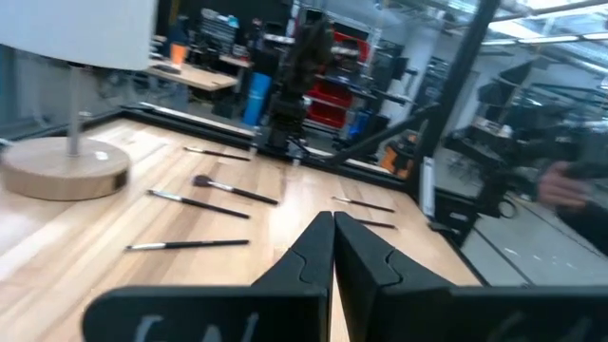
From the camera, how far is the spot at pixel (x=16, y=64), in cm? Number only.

221

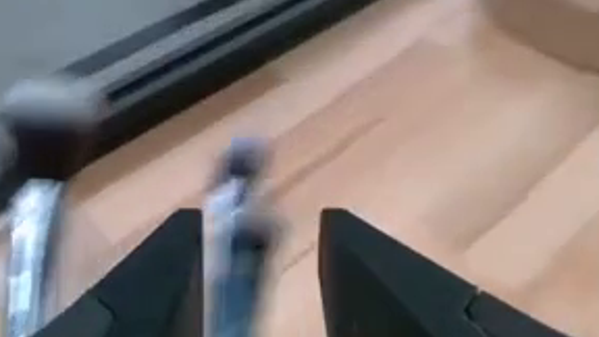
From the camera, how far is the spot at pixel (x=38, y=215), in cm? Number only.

16

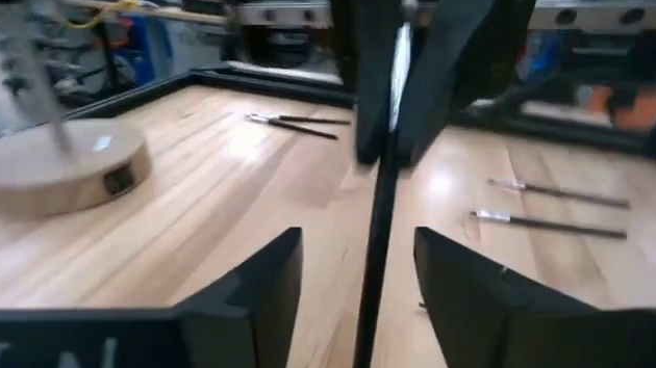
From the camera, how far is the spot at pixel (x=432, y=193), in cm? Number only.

35

